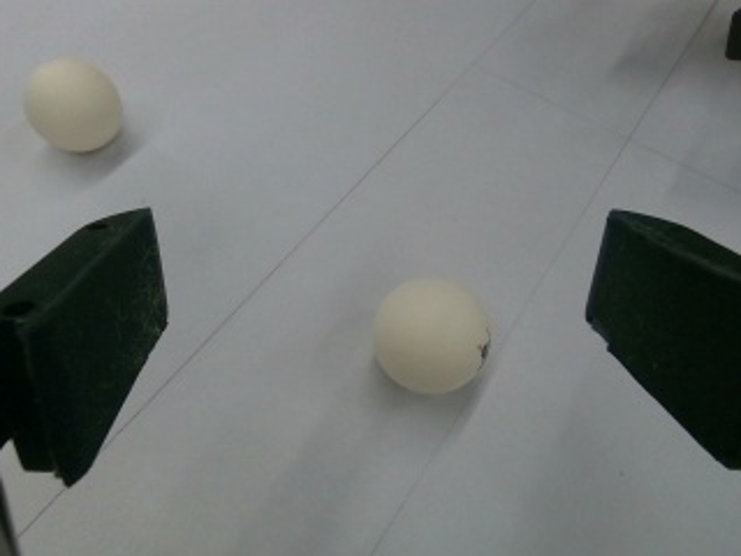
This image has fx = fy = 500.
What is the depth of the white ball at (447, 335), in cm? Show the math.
Physical span ≈ 3.8 cm
Opposite edges: (373, 335), (489, 335)
Apparent span = 489 - 373 = 116 px
Distance = focal length * physical span / apparent span = 500 * 3.8 / 116 = 16.4 cm
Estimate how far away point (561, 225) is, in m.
0.23
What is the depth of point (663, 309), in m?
0.08
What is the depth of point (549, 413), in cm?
18.4
